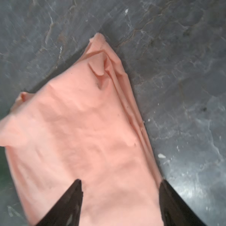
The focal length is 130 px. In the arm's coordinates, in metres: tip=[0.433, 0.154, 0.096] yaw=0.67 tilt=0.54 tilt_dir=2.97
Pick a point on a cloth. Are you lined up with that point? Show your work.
Cloth: at (75, 127)
Going straight down, the gripper lands at: (138, 154)
Gap right in the image ≈ -0.086 m
Gap up in the image ≈ 0.027 m
Image right, in the arm's axes = (cos(yaw), sin(yaw)) = (cos(0.67), sin(0.67)) = (0.784, 0.621)
Image up, in the arm's axes = (-sin(yaw), cos(yaw)) = (-0.621, 0.784)
Move = gap right · image right + gap up · image up = -0.086 · (0.784, 0.621) + 0.027 · (-0.621, 0.784) = (-0.084, -0.032) m
New position = tip + move = (0.433, 0.154) + (-0.084, -0.032) = (0.349, 0.122) m
Length of the move = √((-0.084)² + (-0.032)²) = 0.090 m
Lined up (within 0.02 m)? 0.090 ≥ 0.02, so no
